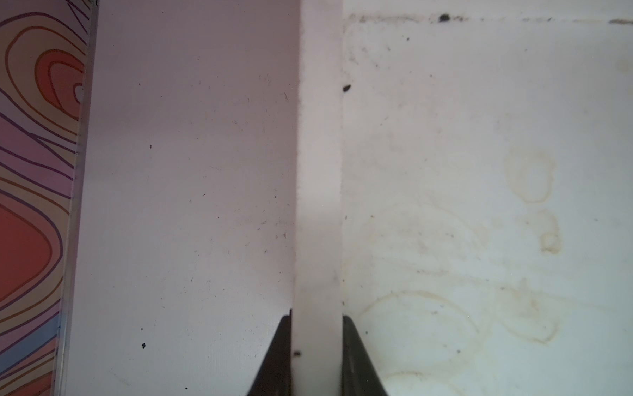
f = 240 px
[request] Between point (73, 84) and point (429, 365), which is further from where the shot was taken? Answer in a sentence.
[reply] When point (429, 365) and point (73, 84) are compared by camera distance, the farther is point (73, 84).
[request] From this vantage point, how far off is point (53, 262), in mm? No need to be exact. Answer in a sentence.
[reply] In this image, the depth of point (53, 262) is roughly 368 millimetres.
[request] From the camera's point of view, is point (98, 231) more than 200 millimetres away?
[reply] Yep
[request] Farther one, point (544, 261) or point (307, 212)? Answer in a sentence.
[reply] Of point (544, 261) and point (307, 212), the camera is farther from point (544, 261).
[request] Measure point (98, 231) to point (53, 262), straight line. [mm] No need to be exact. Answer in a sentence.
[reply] Point (53, 262) lies at a distance from point (98, 231) of about 112 millimetres.
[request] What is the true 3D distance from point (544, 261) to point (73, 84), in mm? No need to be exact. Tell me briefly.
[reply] As the crow flies, point (544, 261) to point (73, 84) is 622 millimetres.
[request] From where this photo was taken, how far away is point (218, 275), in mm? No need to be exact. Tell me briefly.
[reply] Point (218, 275) is at a depth of 334 millimetres.
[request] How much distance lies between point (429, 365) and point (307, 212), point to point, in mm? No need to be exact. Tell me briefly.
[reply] distance from point (429, 365) to point (307, 212) is roughly 91 millimetres
